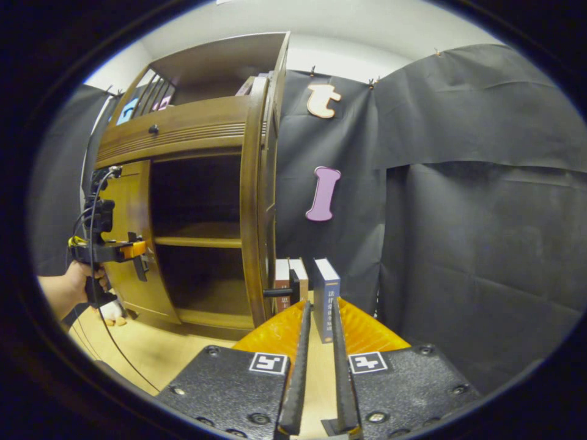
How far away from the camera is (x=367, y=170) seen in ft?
3.63

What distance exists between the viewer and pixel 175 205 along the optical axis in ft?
2.37

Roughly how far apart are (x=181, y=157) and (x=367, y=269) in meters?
1.23

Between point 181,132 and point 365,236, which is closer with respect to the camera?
point 181,132

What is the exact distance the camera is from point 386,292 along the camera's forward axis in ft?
3.41

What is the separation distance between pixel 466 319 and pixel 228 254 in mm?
1022

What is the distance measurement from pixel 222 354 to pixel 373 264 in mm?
1279

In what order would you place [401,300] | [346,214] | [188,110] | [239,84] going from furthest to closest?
[346,214]
[401,300]
[239,84]
[188,110]

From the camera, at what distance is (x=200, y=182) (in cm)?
71.9

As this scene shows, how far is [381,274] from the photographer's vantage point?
3.691 feet

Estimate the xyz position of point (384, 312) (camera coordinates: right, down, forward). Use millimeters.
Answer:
(571, 687, 1038)

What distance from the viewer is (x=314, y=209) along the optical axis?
43.85 inches

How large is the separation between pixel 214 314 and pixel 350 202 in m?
0.96

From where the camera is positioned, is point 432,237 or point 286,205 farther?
point 286,205

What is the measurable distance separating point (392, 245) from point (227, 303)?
92.4cm

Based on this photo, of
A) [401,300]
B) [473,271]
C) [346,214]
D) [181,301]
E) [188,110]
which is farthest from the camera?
[346,214]

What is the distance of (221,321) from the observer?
0.53 m

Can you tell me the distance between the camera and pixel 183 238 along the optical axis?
46.7 cm

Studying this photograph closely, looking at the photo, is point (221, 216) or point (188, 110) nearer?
point (188, 110)

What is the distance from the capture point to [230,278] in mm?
803

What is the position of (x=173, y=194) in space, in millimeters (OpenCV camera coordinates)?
(-514, -125, 711)

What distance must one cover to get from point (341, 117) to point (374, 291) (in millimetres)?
1355

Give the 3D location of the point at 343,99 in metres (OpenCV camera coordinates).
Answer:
(0.301, -0.917, 1.038)
